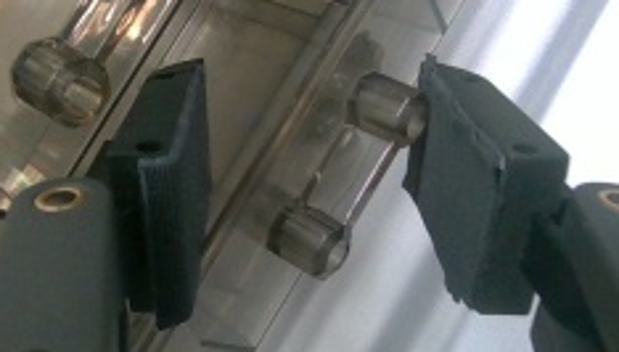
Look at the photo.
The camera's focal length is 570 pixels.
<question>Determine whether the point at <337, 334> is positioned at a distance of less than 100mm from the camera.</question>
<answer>No</answer>
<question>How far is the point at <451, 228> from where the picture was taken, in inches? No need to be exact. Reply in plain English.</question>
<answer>Seen from the camera, the point at <451, 228> lies at a depth of 4in.</answer>
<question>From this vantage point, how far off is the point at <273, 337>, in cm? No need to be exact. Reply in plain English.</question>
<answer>The estimated depth of the point at <273, 337> from the camera is 15cm.</answer>
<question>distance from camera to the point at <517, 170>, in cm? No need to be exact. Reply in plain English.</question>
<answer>The point at <517, 170> lies at roughly 8cm from the camera.</answer>
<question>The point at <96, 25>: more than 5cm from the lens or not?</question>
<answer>Yes</answer>
